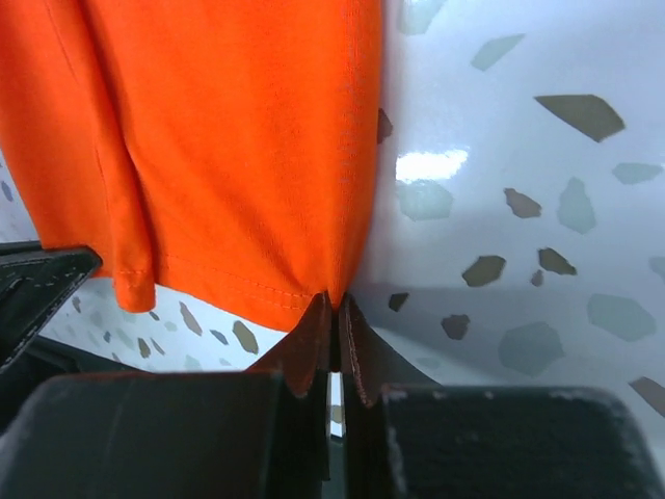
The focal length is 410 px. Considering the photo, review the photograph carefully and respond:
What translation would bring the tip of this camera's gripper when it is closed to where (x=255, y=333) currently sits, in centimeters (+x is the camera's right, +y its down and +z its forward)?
(-3.9, 1.8, 4.2)

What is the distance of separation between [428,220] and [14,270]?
212 mm

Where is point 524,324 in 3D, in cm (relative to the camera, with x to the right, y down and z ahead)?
(5.3, 2.0, 11.8)

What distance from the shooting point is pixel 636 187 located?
0.09 m

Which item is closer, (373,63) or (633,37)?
(633,37)

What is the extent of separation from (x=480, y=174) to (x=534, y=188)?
0.01 m

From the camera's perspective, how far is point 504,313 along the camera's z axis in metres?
0.12

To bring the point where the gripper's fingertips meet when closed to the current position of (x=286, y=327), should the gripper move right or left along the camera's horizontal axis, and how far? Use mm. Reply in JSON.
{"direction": "left", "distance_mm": 21}

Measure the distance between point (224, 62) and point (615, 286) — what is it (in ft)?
0.42

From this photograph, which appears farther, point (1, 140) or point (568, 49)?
point (1, 140)

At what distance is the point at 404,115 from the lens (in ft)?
0.36

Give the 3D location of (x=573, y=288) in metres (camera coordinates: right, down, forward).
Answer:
(0.061, 0.008, 0.106)

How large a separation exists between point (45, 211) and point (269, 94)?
0.16 metres

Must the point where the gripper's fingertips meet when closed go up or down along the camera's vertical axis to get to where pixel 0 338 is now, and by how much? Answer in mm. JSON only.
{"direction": "down", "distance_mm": 25}

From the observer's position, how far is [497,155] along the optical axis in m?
0.10

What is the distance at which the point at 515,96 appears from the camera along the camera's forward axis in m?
0.09

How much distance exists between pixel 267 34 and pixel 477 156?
6.8 cm

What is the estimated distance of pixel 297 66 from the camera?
0.11 metres

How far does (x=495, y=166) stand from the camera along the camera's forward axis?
0.10 metres

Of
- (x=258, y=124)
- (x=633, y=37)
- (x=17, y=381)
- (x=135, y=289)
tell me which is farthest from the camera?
(x=17, y=381)

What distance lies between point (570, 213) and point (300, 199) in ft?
0.26

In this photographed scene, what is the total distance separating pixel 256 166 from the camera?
0.452 feet

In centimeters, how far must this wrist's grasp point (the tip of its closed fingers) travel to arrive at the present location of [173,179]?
8.1

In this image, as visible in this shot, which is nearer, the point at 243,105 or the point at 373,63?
the point at 373,63

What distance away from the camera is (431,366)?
14.3cm

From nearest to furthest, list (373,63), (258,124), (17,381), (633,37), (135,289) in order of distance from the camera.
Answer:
1. (633,37)
2. (373,63)
3. (258,124)
4. (135,289)
5. (17,381)

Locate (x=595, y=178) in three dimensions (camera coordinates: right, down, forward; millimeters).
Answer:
(58, -18, 92)
